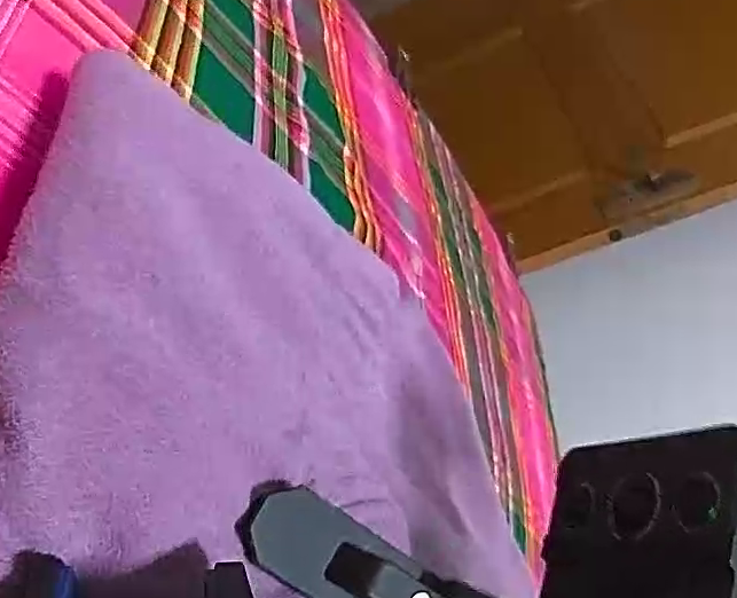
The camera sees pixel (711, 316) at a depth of 1.30 m.
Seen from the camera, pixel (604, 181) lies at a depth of 1.27 m.
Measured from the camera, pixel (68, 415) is 0.13 m away.
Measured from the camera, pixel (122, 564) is 0.12 m away.
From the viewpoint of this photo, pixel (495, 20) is 1.71 m away.
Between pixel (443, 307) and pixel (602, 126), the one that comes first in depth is pixel (443, 307).
